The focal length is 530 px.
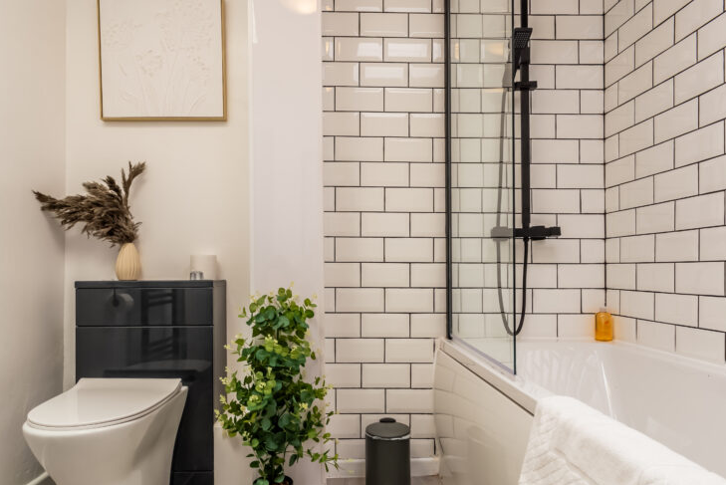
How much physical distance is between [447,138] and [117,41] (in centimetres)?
155

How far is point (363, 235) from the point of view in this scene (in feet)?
7.92

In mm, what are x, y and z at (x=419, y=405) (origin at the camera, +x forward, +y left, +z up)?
(2377, -261, -740)

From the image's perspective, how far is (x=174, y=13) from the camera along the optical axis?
2.47 metres

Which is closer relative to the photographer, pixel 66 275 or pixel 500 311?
pixel 500 311

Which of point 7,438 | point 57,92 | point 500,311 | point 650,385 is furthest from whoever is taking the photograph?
point 57,92

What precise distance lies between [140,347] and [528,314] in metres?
1.66

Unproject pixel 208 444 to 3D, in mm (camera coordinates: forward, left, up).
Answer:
(2216, 622, -824)

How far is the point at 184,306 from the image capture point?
2.24m

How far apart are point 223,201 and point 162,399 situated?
36.7 inches

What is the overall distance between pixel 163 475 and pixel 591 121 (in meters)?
2.31

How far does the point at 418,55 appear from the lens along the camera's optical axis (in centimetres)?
240

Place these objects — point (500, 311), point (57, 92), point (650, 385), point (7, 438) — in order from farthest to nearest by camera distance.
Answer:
point (57, 92) → point (7, 438) → point (650, 385) → point (500, 311)

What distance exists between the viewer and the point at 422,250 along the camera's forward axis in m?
2.40

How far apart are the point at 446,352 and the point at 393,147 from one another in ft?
3.09

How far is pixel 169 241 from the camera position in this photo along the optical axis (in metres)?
2.48

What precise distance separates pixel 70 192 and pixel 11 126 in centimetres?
43

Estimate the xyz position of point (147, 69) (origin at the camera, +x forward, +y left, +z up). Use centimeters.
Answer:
(247, 96, 78)

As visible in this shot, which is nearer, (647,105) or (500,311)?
(500,311)

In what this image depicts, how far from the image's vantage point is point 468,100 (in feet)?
6.16

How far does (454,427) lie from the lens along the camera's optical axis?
6.22ft

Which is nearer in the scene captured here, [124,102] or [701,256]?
[701,256]

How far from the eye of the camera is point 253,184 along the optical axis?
2.17 m
